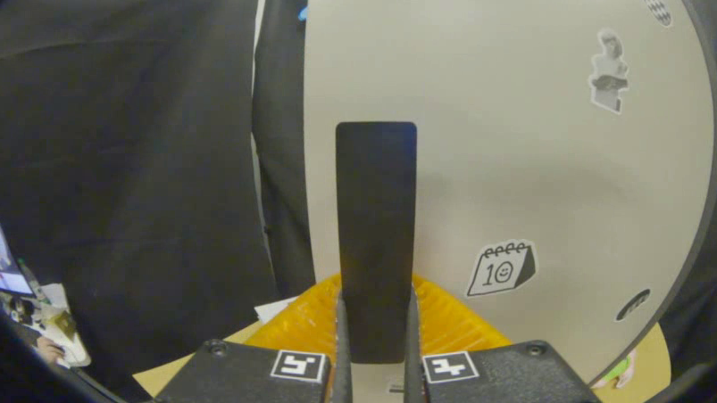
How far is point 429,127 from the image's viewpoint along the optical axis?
0.163 metres

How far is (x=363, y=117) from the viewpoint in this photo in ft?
0.544

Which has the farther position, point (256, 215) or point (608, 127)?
point (256, 215)

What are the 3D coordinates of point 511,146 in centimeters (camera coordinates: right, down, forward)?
(9.2, -3.6, 15.7)

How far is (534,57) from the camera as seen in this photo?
13.9cm

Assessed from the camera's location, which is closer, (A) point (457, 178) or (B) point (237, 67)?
(A) point (457, 178)

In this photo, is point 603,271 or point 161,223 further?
point 161,223

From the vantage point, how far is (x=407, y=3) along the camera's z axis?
143 mm

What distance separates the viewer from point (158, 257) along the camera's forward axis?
808 mm

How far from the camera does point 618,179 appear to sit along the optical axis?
0.481 feet

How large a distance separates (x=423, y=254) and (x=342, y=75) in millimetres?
138

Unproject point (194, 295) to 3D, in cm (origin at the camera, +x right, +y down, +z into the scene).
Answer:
(-60.0, 40.9, 89.8)

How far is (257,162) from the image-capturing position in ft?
3.308

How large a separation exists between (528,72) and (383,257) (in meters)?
0.153

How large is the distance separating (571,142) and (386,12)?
0.155m

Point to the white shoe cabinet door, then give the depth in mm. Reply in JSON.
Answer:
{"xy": [511, 134], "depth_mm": 155}

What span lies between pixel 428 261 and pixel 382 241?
0.061 m

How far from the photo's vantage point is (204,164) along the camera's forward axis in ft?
2.888

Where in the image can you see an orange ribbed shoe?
(448, 325)
